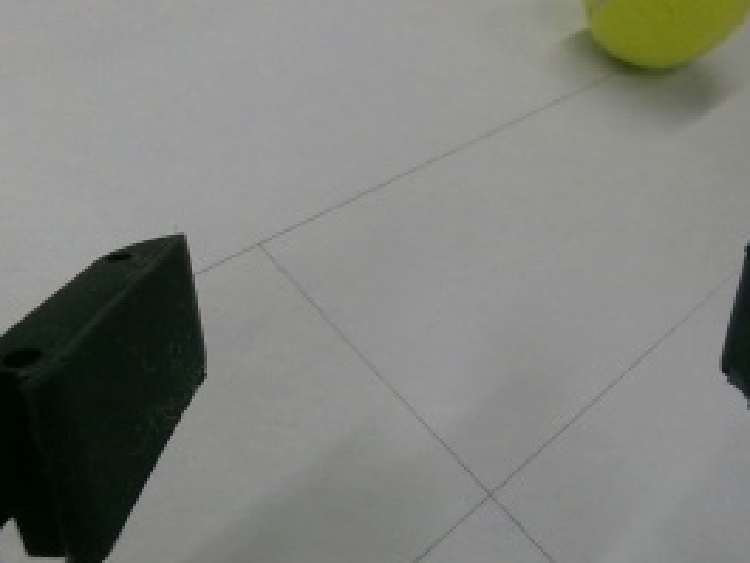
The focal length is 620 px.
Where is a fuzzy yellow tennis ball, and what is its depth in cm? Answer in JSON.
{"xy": [660, 21], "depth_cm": 22.2}
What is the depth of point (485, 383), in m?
0.147
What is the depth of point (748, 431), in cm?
14.9
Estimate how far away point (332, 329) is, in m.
0.151
